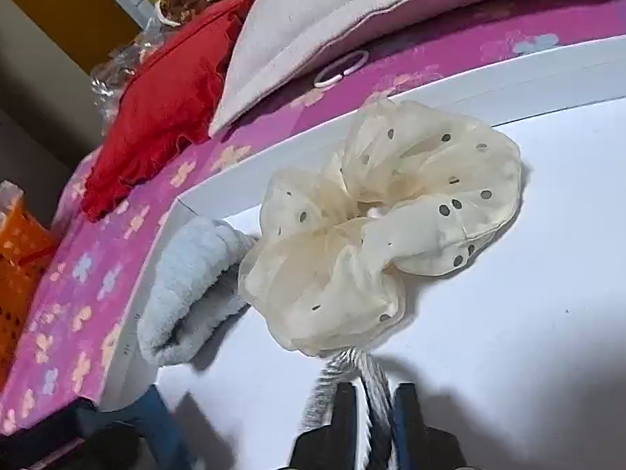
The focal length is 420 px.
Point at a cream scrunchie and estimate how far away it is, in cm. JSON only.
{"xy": [422, 186], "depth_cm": 15.7}
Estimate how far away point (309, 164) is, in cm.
23.7
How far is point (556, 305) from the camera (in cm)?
13.7
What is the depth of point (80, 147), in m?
1.414
